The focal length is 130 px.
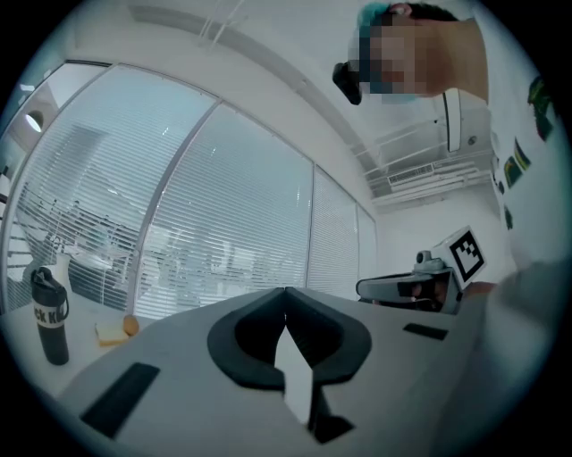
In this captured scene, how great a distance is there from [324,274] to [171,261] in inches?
47.80

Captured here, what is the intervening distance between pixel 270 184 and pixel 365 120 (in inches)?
88.72

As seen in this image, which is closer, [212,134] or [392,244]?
[212,134]

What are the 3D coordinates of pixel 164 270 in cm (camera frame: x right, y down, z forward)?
(-58.7, 21.4, 50.2)

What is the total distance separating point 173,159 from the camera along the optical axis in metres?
0.587

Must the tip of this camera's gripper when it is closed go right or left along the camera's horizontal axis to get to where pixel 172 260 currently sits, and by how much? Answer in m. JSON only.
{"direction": "left", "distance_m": 0.562}

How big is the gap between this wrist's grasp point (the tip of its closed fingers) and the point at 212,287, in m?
0.721

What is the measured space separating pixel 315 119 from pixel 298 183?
149.7 cm

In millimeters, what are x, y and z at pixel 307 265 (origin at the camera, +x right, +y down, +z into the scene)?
(182, 340, 1115)

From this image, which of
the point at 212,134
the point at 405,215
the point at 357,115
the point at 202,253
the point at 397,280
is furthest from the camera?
the point at 405,215

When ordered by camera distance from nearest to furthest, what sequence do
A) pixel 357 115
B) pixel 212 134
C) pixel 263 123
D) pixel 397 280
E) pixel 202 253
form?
1. pixel 397 280
2. pixel 202 253
3. pixel 212 134
4. pixel 263 123
5. pixel 357 115

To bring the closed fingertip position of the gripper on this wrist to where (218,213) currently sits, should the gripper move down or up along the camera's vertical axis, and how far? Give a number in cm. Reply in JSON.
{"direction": "up", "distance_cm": 12.3}

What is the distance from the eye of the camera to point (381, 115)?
159.1 centimetres

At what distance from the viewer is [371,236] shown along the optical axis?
2.424 metres

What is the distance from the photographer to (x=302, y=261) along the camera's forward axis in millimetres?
1092

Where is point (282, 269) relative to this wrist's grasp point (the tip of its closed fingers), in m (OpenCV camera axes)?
(-0.028, 0.264, 0.845)

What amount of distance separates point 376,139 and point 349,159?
2.185 ft

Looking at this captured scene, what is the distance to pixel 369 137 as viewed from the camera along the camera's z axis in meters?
2.055

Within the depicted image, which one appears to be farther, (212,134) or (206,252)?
(212,134)

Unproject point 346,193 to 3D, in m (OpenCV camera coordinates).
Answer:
(0.921, -0.496, 1.915)

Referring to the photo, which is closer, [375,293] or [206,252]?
[375,293]

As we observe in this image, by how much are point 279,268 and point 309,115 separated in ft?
7.122

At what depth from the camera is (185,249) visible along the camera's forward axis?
1.931ft

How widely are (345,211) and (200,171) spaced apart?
67.65 inches

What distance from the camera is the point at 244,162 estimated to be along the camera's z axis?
0.897 m

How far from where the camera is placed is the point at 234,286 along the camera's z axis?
715mm

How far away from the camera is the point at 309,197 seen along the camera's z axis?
129.8cm
